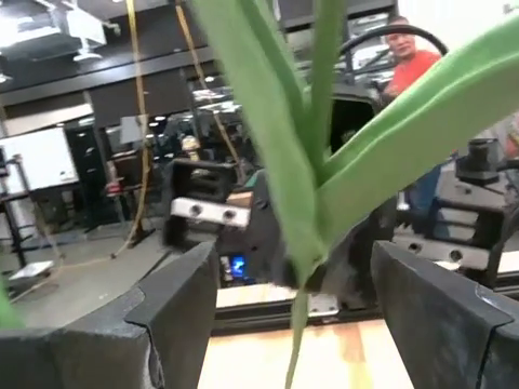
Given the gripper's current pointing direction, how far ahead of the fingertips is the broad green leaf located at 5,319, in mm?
Approximately 112 mm.
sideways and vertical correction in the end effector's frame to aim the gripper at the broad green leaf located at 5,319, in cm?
Move 20.0 cm to the left and 11.6 cm down.
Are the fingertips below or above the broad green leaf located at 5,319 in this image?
The fingertips appear above the broad green leaf located at 5,319 in the image.
